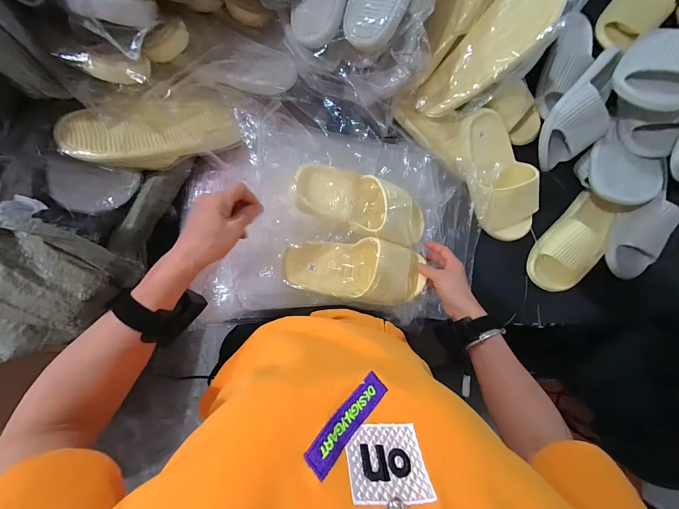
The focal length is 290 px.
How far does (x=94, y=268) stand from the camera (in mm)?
336

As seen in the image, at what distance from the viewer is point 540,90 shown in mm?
599

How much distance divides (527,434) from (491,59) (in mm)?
551

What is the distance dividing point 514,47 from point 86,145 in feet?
2.15

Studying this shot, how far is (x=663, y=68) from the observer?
0.48 metres

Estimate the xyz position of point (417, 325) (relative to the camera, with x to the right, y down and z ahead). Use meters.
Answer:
(0.130, 0.117, 0.477)

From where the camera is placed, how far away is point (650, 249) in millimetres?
569

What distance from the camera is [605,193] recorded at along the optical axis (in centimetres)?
48.7

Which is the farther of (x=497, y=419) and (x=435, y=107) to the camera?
(x=435, y=107)

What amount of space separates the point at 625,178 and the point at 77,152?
867 mm

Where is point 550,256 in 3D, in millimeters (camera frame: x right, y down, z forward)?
(401, 4, 547)

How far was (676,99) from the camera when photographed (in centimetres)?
47.8

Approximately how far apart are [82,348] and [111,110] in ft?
1.12

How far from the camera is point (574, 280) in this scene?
1.811 ft

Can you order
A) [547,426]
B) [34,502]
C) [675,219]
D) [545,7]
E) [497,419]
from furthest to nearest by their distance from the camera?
[675,219] → [545,7] → [497,419] → [547,426] → [34,502]

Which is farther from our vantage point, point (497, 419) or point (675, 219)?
point (675, 219)

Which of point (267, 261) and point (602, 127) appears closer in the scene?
point (267, 261)

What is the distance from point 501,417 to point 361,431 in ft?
0.93

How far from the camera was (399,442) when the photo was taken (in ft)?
0.53

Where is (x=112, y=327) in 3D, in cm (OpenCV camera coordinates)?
(-21.3, 6.8, 27.0)

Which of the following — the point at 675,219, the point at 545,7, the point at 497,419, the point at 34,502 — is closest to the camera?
the point at 34,502

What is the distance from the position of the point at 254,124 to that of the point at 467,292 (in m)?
0.42

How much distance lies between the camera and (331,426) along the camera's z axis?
16.0cm
